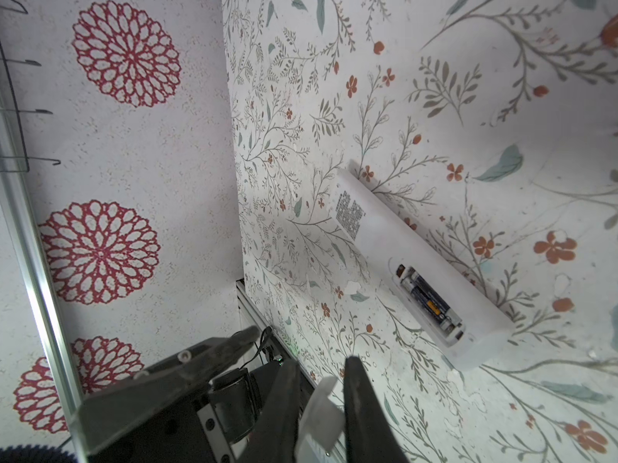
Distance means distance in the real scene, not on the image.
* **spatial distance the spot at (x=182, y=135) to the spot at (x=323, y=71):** 17 inches
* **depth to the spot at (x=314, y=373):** 16 inches
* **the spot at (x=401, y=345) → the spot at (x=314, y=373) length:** 8 inches
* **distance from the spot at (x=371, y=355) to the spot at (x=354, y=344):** 1 inch
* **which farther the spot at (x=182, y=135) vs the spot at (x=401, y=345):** the spot at (x=182, y=135)
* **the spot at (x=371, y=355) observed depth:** 11 inches
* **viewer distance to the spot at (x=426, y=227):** 8 inches
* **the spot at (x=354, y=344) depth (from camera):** 12 inches
